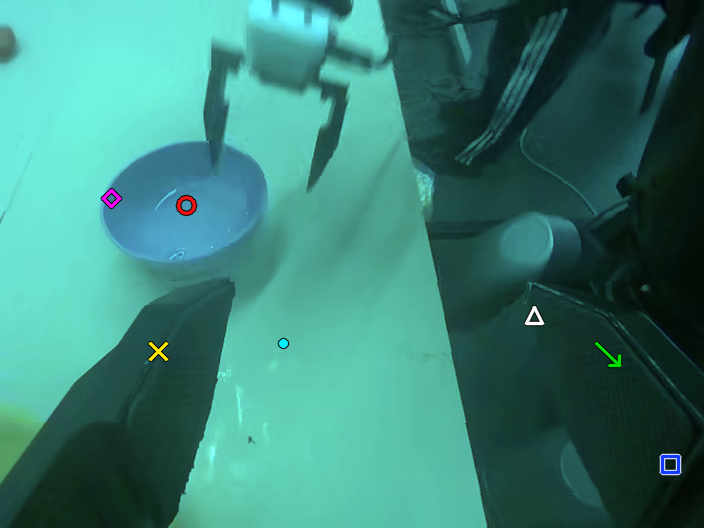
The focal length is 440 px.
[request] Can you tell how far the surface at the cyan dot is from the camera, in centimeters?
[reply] Estimated at 34.4cm.
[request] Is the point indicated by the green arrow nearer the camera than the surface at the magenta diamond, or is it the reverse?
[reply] The point indicated by the green arrow sits closer.
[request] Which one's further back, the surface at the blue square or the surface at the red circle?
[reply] My answer is the surface at the red circle.
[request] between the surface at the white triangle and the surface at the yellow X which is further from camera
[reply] The more distant is the surface at the white triangle.
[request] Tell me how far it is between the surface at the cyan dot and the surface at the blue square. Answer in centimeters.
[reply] Looks like 30.2cm.
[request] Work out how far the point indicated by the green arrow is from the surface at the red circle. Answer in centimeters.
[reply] Straight line: 36.6cm.
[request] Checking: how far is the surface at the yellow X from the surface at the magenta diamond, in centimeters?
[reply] About 32.2cm apart.
